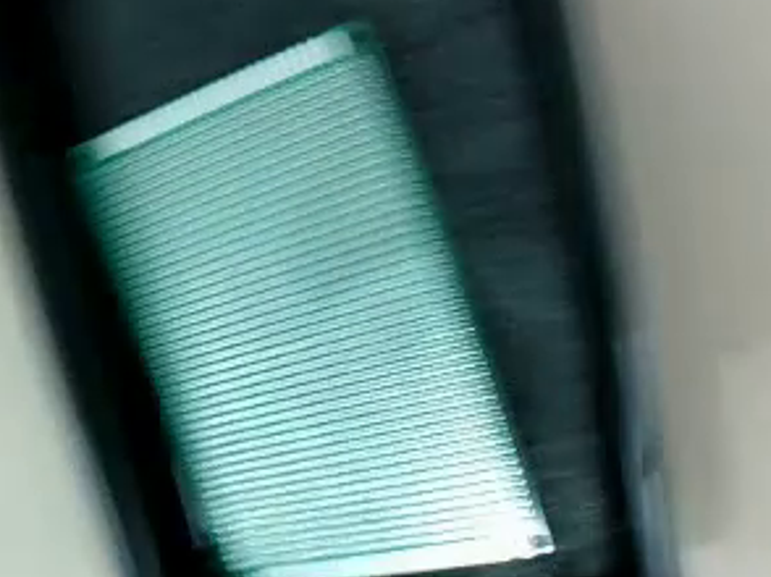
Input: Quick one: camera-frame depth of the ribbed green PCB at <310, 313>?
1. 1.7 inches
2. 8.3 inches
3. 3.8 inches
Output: 2
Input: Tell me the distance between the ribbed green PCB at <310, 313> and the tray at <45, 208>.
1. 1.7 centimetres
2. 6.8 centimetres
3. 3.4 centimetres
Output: 2
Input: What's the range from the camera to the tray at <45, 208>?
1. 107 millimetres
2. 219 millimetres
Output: 2
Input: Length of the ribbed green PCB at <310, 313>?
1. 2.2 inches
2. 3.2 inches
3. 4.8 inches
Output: 3
